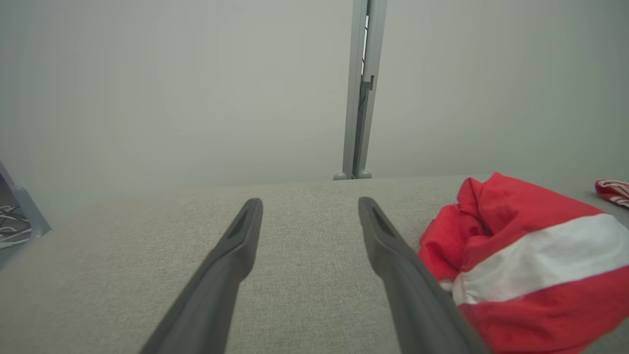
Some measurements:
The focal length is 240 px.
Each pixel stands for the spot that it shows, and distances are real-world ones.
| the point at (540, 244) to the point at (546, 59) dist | 72.3 cm. |
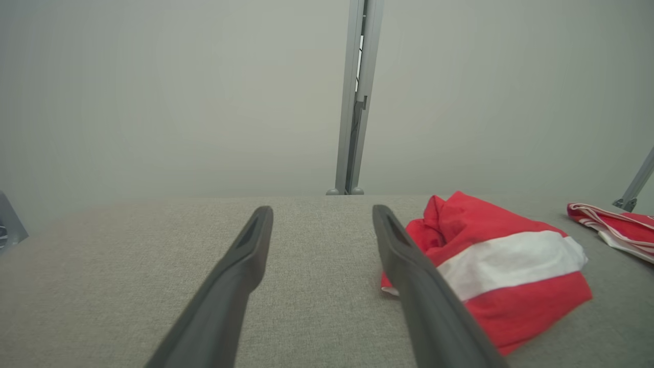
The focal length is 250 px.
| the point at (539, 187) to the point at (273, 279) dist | 95.0 cm. |
